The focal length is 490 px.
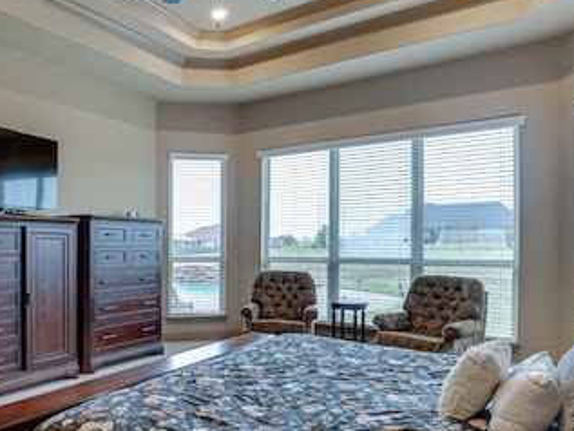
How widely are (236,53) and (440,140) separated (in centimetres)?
226

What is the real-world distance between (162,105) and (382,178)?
272cm

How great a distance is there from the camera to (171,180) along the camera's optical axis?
588 centimetres

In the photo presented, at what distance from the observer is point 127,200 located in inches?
213

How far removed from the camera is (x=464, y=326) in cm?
420

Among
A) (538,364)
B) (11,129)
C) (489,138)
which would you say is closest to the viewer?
(538,364)

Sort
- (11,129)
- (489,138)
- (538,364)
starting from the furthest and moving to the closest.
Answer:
1. (489,138)
2. (11,129)
3. (538,364)

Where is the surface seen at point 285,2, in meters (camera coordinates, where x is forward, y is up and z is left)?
(4.54, 1.88, 0.06)

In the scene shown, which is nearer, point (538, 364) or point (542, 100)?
point (538, 364)

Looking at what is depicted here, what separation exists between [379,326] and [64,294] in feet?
9.37

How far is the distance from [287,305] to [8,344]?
2.75m

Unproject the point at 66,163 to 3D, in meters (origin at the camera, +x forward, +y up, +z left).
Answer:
(4.71, 0.53, 2.27)

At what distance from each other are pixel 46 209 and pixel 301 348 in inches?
117

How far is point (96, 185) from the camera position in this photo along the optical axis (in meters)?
5.04

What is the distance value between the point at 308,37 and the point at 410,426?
4162 mm

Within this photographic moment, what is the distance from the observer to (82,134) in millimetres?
4894

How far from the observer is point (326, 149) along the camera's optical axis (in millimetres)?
5810

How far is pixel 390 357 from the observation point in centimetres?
261

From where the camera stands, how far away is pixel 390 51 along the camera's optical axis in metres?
4.82

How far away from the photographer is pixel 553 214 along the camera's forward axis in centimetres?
481

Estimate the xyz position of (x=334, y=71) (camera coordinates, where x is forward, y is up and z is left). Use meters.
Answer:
(5.24, 1.45, -0.42)

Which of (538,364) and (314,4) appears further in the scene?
(314,4)

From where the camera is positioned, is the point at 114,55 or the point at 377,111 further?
the point at 377,111
